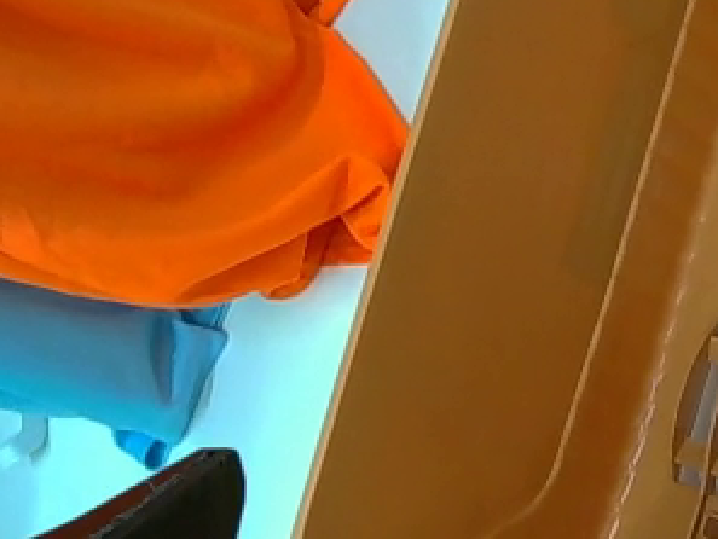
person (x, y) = can't see any person
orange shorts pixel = (22, 20)
